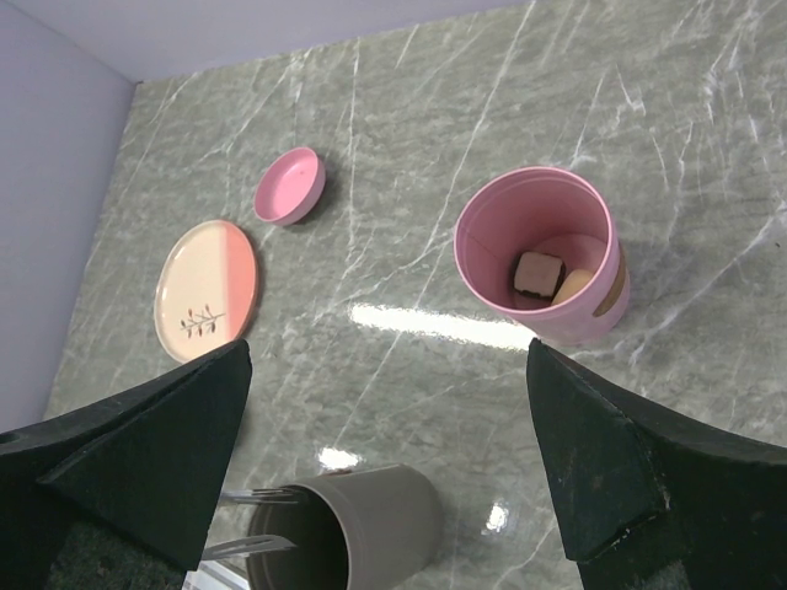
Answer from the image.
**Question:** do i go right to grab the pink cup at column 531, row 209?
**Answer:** yes

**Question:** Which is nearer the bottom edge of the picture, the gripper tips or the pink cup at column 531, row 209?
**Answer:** the gripper tips

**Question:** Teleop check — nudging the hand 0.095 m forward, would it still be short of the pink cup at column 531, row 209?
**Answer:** yes

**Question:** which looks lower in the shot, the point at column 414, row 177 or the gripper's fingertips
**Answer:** the gripper's fingertips

